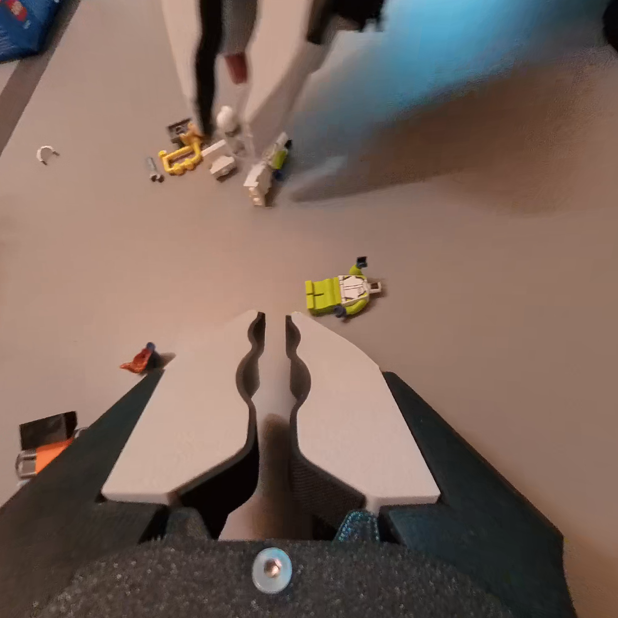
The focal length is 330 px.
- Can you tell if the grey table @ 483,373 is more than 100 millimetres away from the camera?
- Yes.
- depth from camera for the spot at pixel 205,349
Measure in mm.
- 99 millimetres.
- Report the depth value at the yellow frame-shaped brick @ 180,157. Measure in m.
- 0.236 metres.
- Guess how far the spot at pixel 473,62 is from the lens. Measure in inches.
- 8.7 inches.
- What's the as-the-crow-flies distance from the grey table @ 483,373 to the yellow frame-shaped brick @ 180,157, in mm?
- 228 millimetres.
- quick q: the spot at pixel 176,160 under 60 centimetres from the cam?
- Yes.
